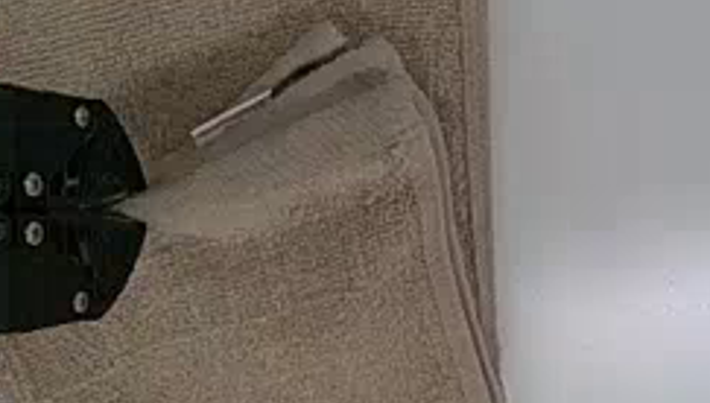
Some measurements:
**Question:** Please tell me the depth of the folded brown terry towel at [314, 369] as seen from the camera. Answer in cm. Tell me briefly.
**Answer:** 23.4 cm, roughly.

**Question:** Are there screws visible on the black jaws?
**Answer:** Yes, several silver ones.

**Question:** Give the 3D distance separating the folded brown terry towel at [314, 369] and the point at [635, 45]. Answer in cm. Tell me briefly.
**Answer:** Roughly 17.1 cm in a straight line.

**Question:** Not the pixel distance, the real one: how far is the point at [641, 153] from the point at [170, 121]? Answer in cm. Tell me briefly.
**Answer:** ~18.2 cm

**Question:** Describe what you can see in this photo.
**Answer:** A black gripper with silver screws reaches in from the left and pinches a brown, towel-like cloth. The cloth fills much of the view, with a raised fold and a small pale tag near its upper edge. A plain grey-white surface runs down the right side.

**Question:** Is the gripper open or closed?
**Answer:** The gripper is closed, with its two jaws together.

